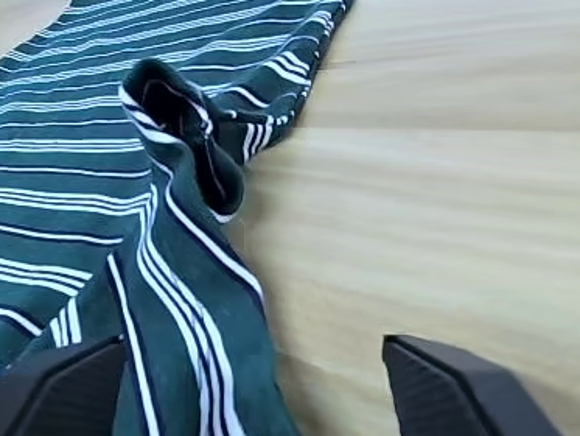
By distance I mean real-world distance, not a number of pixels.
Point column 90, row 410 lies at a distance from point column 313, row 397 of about 5.1cm.
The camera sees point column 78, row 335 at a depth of 13.3cm.
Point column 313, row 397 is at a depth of 10.7cm.
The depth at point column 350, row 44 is 22.0cm.
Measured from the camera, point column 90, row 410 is 7.7cm away.
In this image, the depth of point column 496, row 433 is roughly 6.0cm.
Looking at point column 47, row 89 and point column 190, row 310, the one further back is point column 47, row 89.
